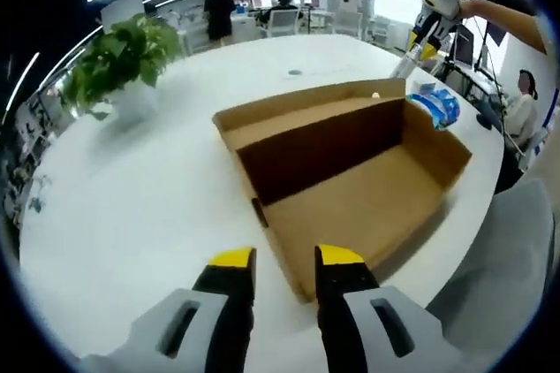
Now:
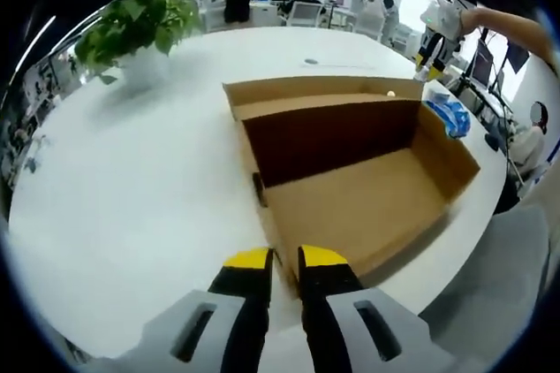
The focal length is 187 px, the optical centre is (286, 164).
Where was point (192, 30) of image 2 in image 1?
[174, 57]
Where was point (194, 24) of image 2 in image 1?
[176, 51]
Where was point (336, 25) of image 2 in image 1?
[316, 27]
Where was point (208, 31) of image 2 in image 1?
[190, 52]
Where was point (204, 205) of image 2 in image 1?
[209, 230]
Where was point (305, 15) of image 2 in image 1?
[283, 22]
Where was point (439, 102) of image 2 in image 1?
[426, 93]
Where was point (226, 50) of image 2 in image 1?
[210, 72]
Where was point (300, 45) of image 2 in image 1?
[282, 57]
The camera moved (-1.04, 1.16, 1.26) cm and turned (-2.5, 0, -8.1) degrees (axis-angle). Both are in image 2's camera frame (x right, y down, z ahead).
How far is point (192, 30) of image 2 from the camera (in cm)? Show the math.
Same point in image 1: (174, 57)
Lens distortion: too large to triangulate
Depth ~ 37.9 cm
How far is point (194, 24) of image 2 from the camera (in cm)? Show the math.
Same point in image 1: (176, 51)
Lens distortion: too large to triangulate
Depth ~ 36.5 cm
